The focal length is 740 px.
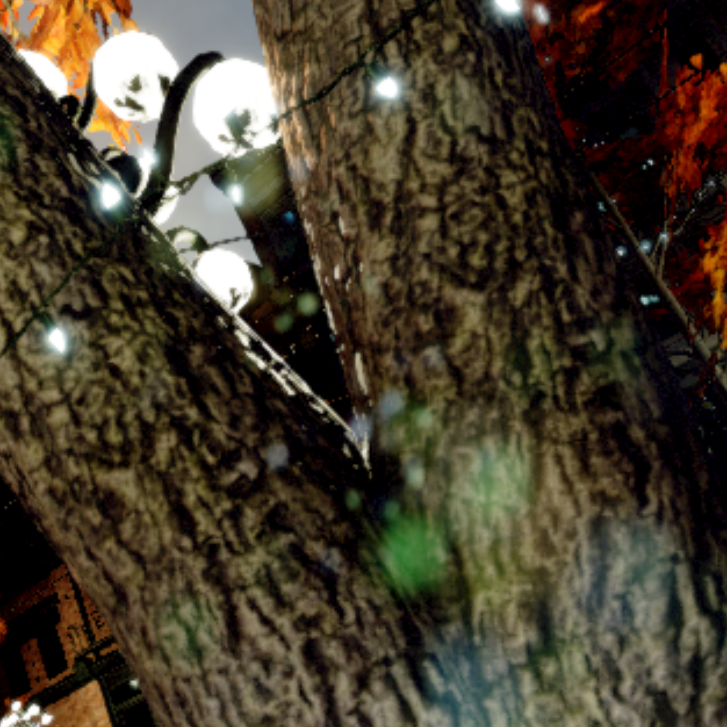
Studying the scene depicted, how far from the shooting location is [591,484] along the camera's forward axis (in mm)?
663

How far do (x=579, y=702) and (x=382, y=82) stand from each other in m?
0.62

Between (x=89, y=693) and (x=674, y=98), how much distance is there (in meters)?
20.9

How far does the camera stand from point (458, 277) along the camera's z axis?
762 millimetres

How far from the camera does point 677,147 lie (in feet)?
35.9

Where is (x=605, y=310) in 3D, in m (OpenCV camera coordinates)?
(0.23, -0.05, 0.74)

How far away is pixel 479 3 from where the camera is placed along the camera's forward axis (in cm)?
87

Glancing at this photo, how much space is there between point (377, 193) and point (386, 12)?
0.22 m

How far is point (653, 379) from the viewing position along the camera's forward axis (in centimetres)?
73

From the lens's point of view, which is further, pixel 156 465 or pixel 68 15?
pixel 68 15

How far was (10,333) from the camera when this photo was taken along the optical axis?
0.78 m

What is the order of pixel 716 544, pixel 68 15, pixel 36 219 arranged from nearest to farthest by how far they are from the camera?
pixel 716 544
pixel 36 219
pixel 68 15

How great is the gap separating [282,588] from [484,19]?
66cm

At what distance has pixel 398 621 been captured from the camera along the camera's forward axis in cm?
66

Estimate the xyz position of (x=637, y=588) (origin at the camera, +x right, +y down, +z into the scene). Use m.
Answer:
(0.22, 0.19, 0.63)

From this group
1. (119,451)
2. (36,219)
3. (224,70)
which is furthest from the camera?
(224,70)

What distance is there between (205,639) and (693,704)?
0.41 metres

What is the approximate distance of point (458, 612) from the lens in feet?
2.20

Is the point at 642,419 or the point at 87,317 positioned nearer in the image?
the point at 642,419

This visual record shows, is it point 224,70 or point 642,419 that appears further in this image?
point 224,70

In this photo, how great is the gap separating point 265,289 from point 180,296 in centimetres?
1925

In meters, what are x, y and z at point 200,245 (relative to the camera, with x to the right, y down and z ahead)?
(-0.62, -0.45, 2.76)

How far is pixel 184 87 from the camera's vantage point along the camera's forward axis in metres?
2.04
